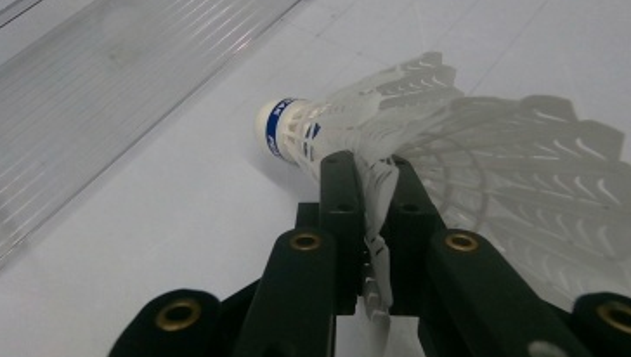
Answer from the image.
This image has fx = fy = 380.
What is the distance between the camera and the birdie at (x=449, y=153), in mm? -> 136 mm
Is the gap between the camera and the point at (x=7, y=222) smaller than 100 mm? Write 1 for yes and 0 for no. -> 0
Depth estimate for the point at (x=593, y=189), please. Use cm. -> 11.5 cm
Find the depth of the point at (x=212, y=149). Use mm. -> 181 mm
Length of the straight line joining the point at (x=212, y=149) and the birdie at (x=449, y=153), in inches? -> 4.2 in
